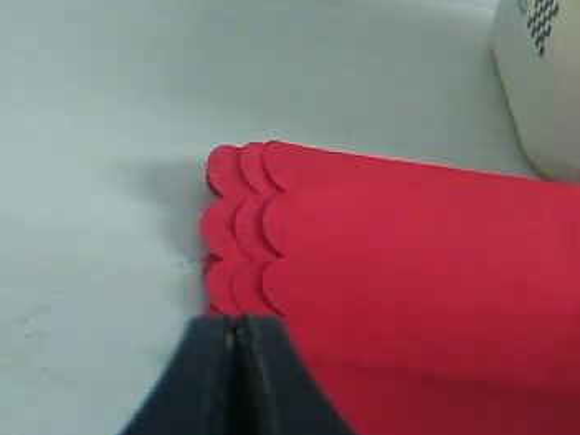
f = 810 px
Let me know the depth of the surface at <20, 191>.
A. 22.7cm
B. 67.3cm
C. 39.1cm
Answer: C
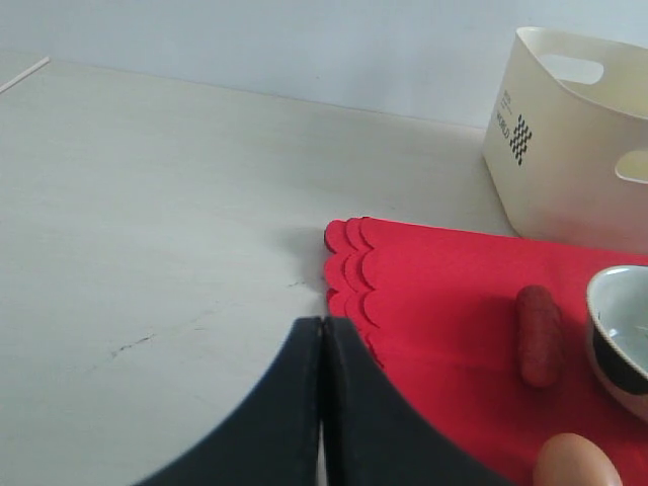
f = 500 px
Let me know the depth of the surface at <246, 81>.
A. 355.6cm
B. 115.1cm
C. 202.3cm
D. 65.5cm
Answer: D
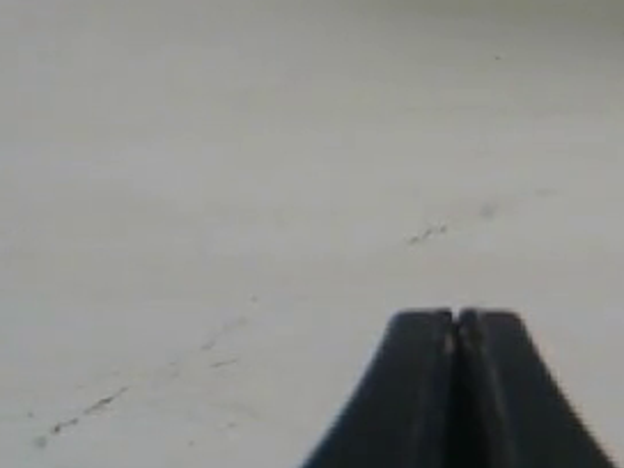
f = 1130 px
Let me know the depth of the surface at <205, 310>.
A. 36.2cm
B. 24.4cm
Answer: A
